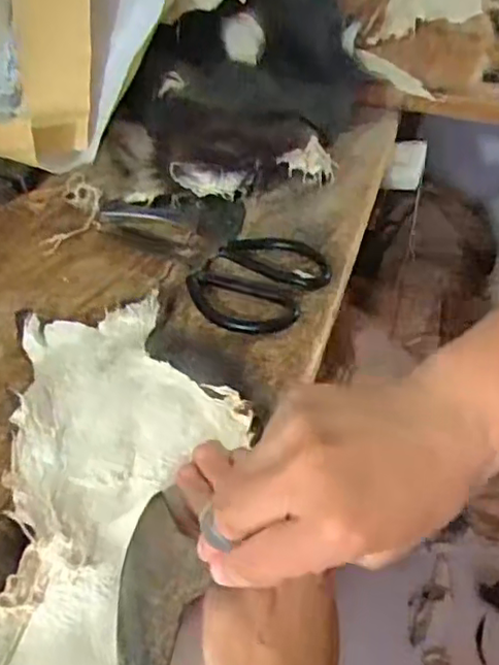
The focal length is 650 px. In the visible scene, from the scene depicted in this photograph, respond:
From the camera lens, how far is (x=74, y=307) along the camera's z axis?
536 millimetres

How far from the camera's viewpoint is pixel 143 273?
566mm

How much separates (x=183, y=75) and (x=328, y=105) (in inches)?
6.63

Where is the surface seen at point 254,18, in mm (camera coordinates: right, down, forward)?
(5, -317, 658)

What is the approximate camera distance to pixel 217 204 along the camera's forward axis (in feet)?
2.083

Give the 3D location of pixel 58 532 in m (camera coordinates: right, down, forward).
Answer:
(-0.107, 0.111, 0.361)

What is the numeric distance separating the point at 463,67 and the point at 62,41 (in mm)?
488

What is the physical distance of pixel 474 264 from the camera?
1.339 meters

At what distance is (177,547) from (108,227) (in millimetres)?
360

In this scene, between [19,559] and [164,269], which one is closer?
[19,559]

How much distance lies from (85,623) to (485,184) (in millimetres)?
1355

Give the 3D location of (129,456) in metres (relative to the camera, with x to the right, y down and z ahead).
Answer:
(-0.077, 0.079, 0.415)

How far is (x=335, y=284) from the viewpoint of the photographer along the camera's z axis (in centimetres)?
54.6

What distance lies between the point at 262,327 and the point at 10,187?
0.308 metres

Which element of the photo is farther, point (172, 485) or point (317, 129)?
point (317, 129)

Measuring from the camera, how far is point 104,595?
0.347 metres

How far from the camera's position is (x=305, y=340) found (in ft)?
1.654

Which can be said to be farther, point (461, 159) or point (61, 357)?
point (461, 159)

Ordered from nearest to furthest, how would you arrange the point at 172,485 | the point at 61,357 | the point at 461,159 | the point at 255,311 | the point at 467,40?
the point at 172,485, the point at 61,357, the point at 255,311, the point at 467,40, the point at 461,159

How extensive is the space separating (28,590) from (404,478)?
0.700 ft

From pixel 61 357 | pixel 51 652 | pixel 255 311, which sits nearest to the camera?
pixel 51 652

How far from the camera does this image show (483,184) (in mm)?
1447

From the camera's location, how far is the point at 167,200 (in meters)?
0.633
